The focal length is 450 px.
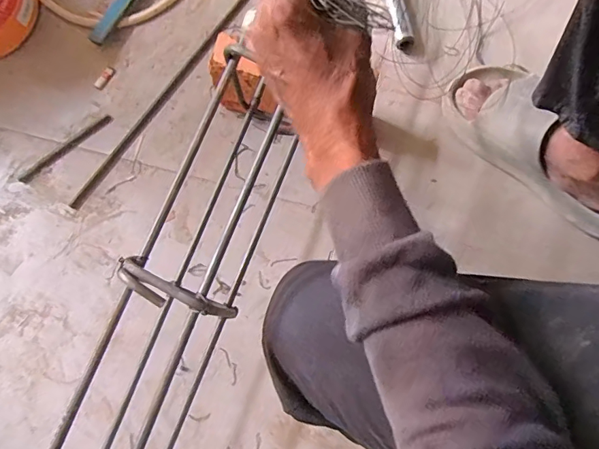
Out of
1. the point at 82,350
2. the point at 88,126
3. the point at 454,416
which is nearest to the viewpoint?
the point at 454,416

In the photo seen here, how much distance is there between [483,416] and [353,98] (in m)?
0.192

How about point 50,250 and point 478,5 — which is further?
point 478,5

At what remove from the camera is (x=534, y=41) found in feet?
1.936

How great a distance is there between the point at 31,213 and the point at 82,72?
0.203m

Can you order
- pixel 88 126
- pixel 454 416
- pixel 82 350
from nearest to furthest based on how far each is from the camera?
pixel 454 416 < pixel 82 350 < pixel 88 126

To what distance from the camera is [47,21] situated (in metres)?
0.630

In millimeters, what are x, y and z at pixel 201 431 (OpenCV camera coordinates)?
(-112, 237, 516)

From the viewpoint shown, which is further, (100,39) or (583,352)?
(100,39)

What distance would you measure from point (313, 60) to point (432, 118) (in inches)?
13.76

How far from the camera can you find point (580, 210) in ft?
1.749

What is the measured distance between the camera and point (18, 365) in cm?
53.9

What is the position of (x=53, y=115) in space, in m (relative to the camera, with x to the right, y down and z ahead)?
(-0.331, -0.146, 0.606)

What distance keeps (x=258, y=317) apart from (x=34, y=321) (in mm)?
273

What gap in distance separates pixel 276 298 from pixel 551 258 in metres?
0.349

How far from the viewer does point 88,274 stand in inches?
21.97

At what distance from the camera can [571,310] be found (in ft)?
0.958

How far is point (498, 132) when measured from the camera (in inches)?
21.13

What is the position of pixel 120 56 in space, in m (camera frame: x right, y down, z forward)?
(-0.247, -0.232, 0.622)

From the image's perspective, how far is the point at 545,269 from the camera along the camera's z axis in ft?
1.731

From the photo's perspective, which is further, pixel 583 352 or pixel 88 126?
pixel 88 126

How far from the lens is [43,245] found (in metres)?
0.566

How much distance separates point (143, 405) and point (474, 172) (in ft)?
1.607
